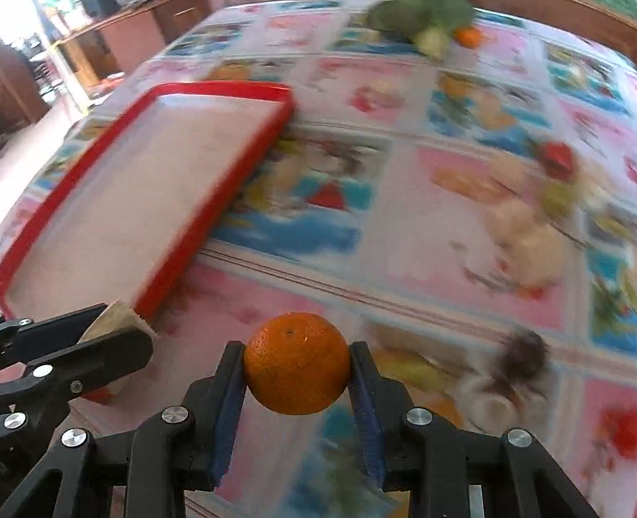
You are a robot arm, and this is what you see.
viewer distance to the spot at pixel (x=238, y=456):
15 cm
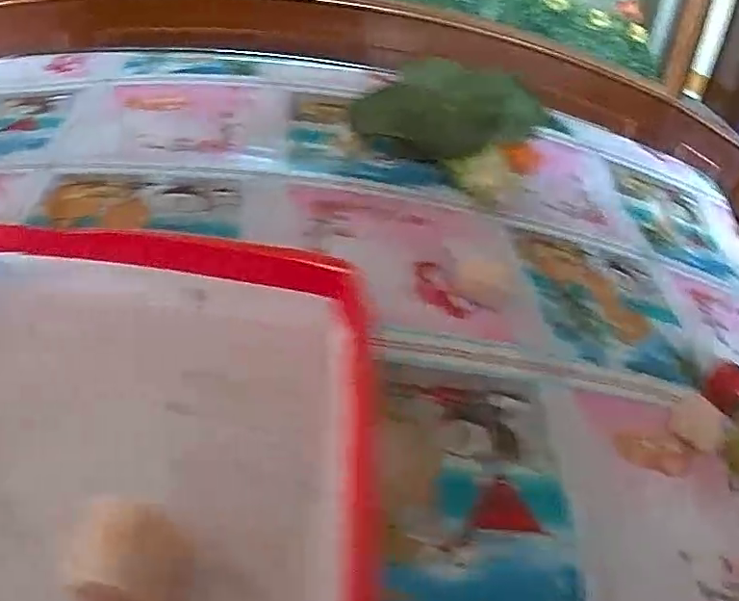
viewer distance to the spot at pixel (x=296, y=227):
32 cm
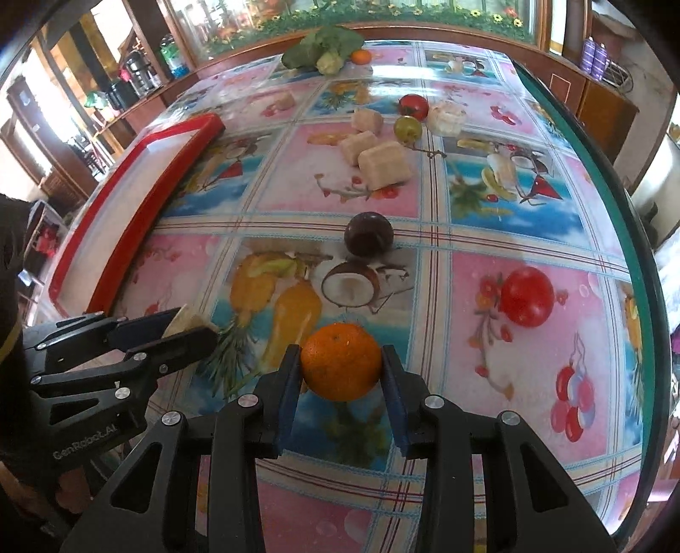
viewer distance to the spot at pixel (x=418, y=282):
14 cm
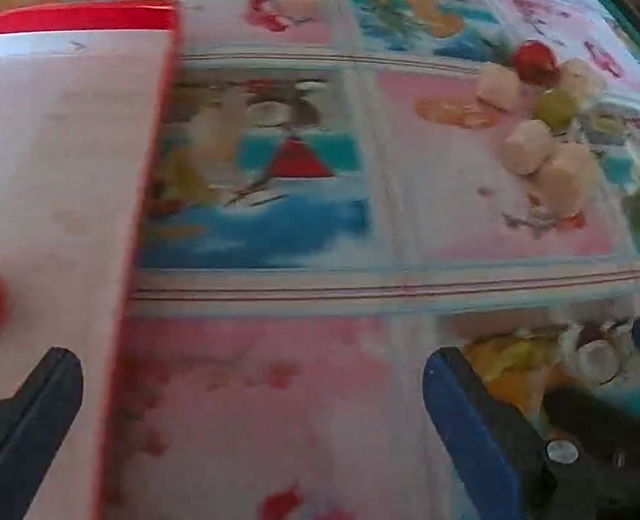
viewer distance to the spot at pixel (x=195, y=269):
18 cm
